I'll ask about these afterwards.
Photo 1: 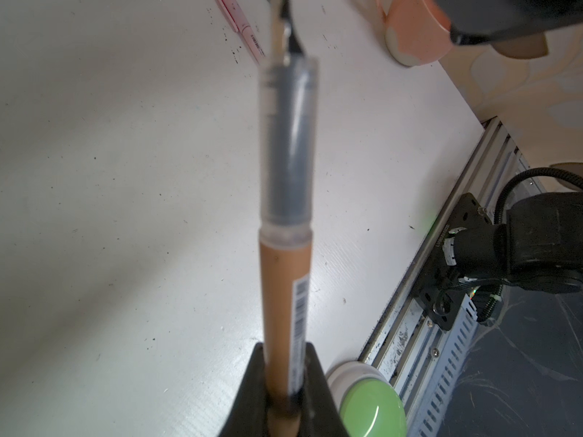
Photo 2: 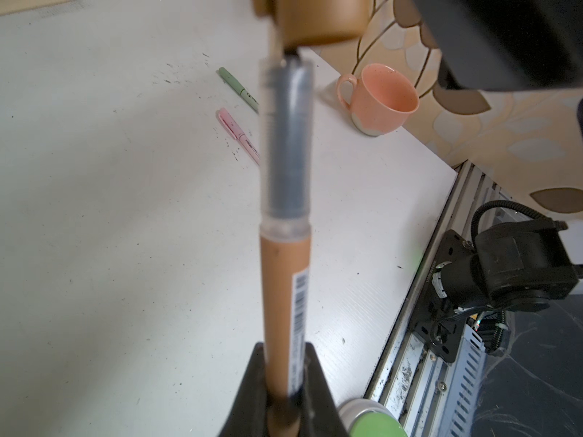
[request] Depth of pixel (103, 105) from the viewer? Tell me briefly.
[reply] 33.7 cm or so.
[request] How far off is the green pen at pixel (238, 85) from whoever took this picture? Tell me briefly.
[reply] Around 42.0 cm.
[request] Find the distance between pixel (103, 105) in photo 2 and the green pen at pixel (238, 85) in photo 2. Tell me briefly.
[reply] I get 20.3 cm.
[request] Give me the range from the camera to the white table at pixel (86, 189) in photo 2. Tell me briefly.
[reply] Close to 28.4 cm.
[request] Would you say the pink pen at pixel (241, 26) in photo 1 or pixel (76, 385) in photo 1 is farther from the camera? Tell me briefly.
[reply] That would be the pink pen at pixel (241, 26) in photo 1.
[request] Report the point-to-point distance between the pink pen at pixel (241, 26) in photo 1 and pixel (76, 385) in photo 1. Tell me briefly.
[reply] Around 34.9 cm.
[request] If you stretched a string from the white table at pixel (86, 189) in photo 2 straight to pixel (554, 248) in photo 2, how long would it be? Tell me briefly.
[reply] roughly 52.4 cm
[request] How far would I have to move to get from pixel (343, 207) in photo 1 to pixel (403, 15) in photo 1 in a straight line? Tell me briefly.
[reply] 26.4 cm
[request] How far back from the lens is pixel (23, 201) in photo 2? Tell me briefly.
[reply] Its depth is about 25.9 cm.
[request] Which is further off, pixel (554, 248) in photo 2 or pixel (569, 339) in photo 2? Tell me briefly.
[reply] Pixel (569, 339) in photo 2, I'd say.
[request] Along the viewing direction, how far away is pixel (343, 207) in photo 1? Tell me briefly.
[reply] The depth is 29.5 cm.
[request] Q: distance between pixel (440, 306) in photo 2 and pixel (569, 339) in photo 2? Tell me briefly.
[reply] It comes to 26.0 cm.
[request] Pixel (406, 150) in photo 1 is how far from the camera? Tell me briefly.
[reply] It's about 36.0 cm away.
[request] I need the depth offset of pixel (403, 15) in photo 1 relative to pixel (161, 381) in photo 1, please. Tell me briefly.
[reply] My estimate is 14.3 cm.
